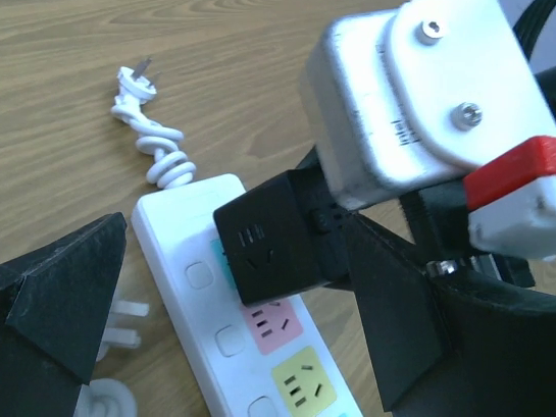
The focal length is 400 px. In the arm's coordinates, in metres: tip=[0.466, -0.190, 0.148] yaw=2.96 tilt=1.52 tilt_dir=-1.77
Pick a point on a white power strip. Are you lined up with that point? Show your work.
White power strip: at (261, 361)
Spot straight below the gripper: (234, 221)
Gap right in the picture ≈ 0.056 m
Gap up in the picture ≈ -0.025 m
Picture right, in the arm's axes = (cos(yaw), sin(yaw)) = (cos(2.96), sin(2.96)) = (-0.984, 0.181)
Picture up, in the arm's axes = (-sin(yaw), cos(yaw)) = (-0.181, -0.984)
Move = gap right * picture right + gap up * picture up = 0.056 * (-0.984, 0.181) + (-0.025) * (-0.181, -0.984) = (-0.051, 0.035) m
Target = tip + move = (0.466, -0.190) + (-0.051, 0.035) = (0.415, -0.155) m
Length of the move = sqrt((-0.051)^2 + 0.035^2) = 0.062 m
Lined up (within 0.02 m)? 0.062 >= 0.02, so no
